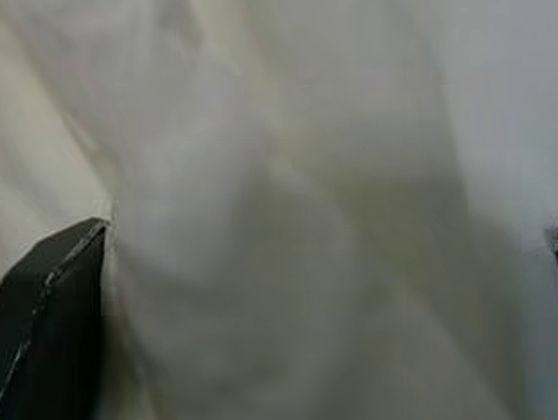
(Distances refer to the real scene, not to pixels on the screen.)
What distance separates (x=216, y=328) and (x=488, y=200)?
4.3 centimetres

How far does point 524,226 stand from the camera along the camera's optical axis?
0.338 feet

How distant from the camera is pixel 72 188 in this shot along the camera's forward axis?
106 mm

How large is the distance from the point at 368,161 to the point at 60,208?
0.146 ft

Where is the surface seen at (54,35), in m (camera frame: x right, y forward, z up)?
(-0.033, 0.107, 0.026)

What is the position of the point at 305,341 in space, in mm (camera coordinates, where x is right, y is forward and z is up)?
(3, 88, -15)

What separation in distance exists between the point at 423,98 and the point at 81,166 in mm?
50

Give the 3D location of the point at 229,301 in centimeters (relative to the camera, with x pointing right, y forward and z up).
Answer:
(-0.6, 8.9, -1.1)

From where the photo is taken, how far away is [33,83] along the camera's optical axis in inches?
4.39

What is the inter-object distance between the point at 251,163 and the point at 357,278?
0.02 m

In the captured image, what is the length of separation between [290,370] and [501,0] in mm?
69

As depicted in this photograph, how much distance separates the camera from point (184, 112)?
9.7 cm

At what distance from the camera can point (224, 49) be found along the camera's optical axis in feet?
0.34

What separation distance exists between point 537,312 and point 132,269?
54mm

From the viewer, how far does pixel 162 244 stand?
0.09 metres

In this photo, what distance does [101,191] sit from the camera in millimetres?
102

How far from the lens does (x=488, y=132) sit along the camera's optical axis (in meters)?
0.11

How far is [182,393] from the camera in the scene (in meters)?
0.09
